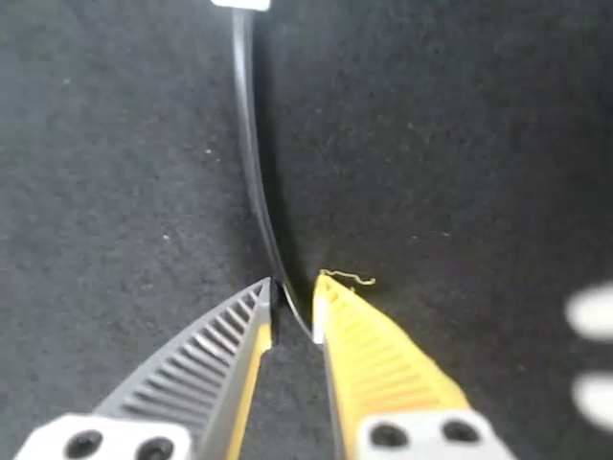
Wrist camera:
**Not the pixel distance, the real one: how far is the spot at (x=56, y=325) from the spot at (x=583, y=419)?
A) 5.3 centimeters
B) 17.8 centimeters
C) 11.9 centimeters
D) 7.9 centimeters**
B

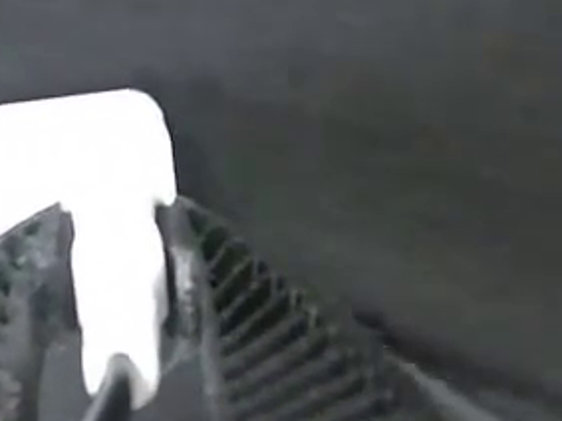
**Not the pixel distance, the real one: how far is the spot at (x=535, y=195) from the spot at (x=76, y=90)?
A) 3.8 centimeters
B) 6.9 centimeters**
B

